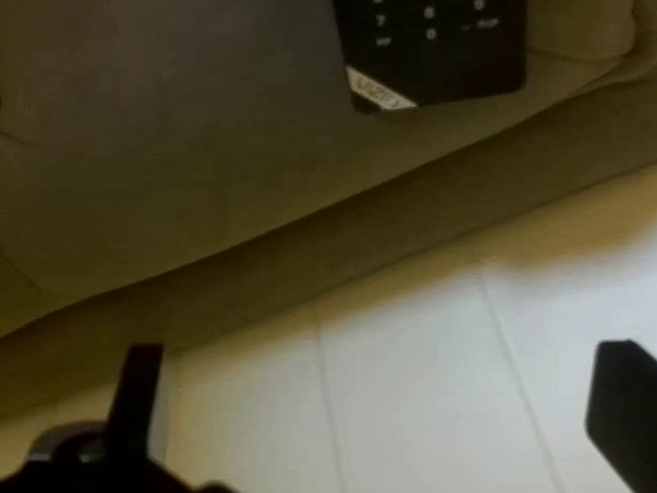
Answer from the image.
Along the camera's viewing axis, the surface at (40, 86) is 31.2 centimeters out.
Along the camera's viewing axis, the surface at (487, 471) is 32.1 centimeters out.
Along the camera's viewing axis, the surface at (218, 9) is 27.3 centimeters out.
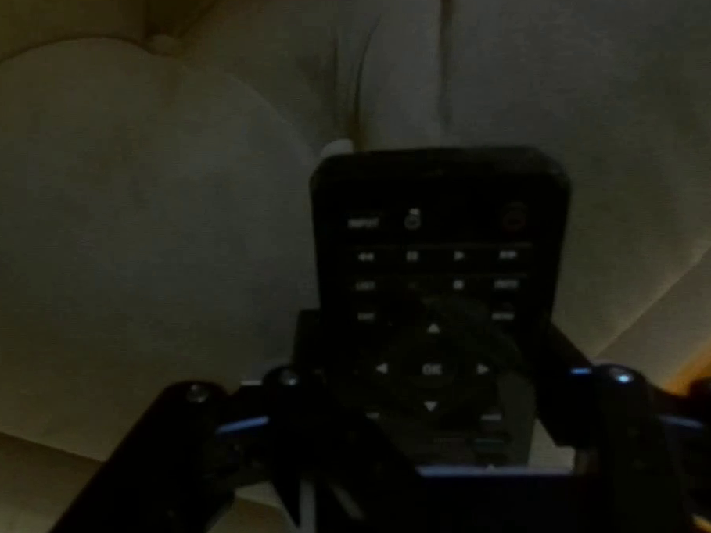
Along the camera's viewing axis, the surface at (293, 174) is 22.9 centimeters out.
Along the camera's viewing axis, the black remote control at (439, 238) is 13.8 centimeters out.
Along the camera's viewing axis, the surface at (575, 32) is 17.0 centimeters out.
